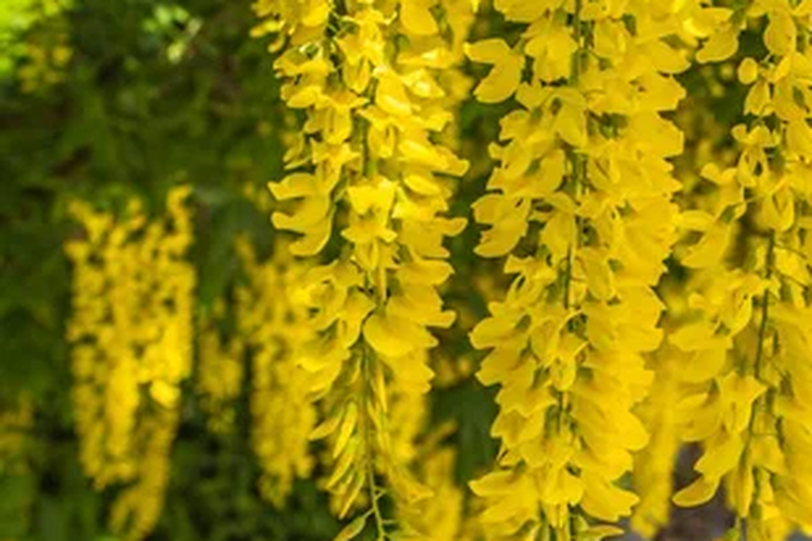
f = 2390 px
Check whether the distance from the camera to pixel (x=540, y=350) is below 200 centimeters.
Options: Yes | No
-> Yes
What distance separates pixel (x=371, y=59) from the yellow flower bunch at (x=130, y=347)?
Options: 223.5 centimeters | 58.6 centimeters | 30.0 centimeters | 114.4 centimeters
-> 114.4 centimeters
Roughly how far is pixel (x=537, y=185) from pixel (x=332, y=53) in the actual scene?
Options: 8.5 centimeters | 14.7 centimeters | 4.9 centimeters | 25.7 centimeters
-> 8.5 centimeters
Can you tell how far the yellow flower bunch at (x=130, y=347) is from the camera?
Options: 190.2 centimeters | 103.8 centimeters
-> 190.2 centimeters
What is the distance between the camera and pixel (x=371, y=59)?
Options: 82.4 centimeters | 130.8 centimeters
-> 82.4 centimeters
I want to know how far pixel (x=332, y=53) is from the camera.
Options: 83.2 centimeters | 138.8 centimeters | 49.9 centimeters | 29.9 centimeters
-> 83.2 centimeters
